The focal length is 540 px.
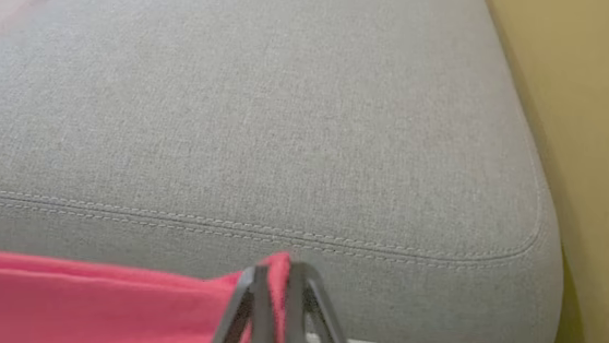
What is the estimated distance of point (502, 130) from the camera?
0.45 meters

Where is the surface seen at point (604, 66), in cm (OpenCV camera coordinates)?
(23.7, -8.2, 45.0)

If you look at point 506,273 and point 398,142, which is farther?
point 398,142

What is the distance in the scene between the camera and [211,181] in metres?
0.36

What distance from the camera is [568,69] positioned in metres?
0.52

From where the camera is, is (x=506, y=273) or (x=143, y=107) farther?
(x=143, y=107)

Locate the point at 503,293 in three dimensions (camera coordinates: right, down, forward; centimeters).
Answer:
(13.0, 8.0, 35.1)

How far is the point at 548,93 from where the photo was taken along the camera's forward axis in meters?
0.55

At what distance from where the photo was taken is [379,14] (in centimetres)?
58.7

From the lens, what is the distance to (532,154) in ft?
1.45

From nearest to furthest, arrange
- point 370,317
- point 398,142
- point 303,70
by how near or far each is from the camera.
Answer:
1. point 370,317
2. point 398,142
3. point 303,70

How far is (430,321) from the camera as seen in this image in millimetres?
347

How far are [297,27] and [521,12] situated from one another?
1.047 feet

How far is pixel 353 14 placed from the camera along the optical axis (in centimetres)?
57.7

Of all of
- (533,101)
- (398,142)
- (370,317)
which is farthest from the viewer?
(533,101)

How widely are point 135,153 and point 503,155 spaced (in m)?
0.27

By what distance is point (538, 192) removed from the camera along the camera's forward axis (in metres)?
0.40

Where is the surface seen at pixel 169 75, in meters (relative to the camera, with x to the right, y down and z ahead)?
(-0.110, -0.077, 0.445)

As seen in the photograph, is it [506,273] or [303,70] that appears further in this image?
[303,70]

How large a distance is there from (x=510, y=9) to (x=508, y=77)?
0.784 feet

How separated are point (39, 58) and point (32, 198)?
6.52 inches

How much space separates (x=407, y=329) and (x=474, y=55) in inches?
12.41

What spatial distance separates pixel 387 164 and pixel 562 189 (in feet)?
0.62
